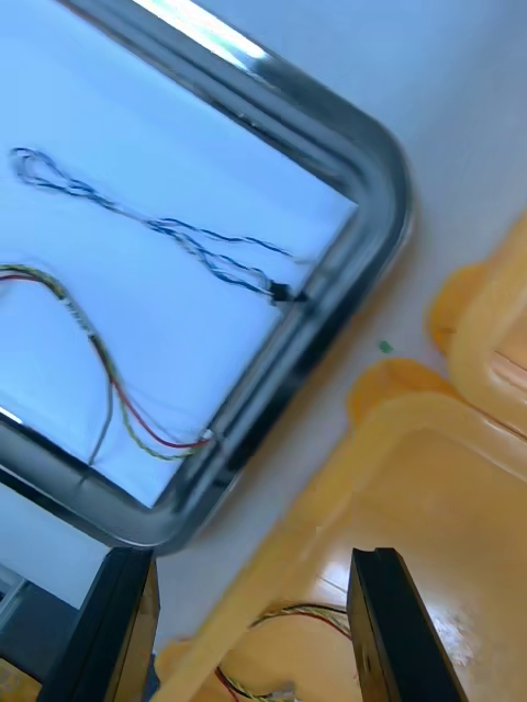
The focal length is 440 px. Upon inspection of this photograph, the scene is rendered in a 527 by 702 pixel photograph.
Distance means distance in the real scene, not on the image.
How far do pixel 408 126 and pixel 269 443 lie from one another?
0.179m

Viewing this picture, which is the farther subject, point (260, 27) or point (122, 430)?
point (122, 430)

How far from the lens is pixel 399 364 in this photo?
22.8 centimetres

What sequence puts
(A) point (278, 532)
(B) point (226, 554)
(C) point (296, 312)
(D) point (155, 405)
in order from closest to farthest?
1. (A) point (278, 532)
2. (C) point (296, 312)
3. (D) point (155, 405)
4. (B) point (226, 554)

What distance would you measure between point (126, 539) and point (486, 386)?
205 mm

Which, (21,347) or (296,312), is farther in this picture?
(21,347)

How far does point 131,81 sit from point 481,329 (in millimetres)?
191

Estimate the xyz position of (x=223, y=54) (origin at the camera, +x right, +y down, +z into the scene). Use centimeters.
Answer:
(-1.2, -11.6, 16.8)

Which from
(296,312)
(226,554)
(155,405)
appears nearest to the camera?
(296,312)

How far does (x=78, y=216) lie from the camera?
0.737ft

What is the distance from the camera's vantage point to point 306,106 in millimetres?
170

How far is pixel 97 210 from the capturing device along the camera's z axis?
0.223 meters

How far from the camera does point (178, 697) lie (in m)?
0.226

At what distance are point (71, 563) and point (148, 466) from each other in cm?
10.8

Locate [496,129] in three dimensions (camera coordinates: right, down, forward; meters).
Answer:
(0.109, -0.100, 0.193)

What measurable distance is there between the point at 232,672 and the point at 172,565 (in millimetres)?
94

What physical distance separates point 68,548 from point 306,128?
30.0 centimetres

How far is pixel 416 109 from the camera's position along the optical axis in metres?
0.195

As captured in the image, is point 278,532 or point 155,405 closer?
point 278,532

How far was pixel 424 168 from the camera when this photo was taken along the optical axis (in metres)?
0.202

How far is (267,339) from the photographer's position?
0.230 metres

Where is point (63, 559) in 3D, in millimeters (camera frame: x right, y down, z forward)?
(-134, 147, 301)

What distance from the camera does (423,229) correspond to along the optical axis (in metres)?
0.210
